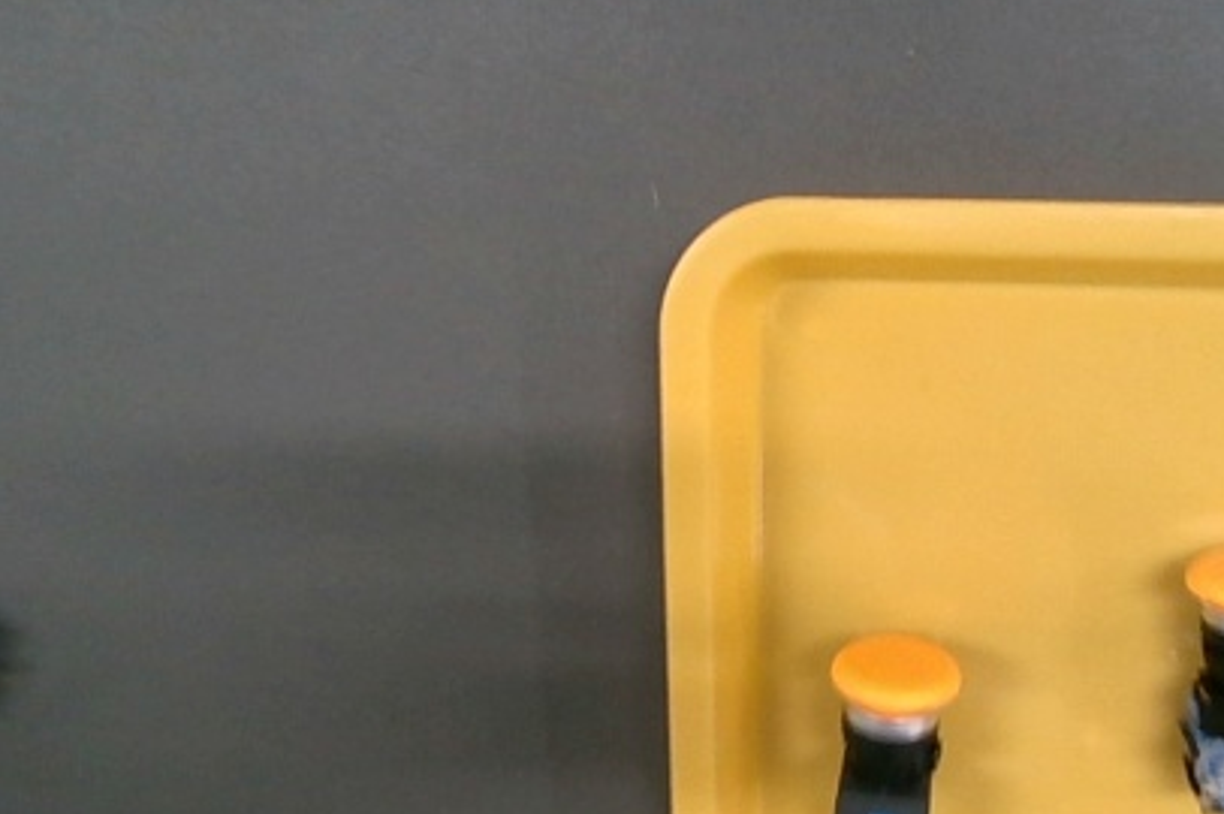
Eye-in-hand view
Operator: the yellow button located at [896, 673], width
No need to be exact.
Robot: Approximately 4 cm.
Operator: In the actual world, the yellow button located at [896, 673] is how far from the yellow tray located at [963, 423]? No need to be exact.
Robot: Approximately 8 cm.
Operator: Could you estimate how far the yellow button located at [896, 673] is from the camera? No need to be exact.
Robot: Approximately 35 cm.
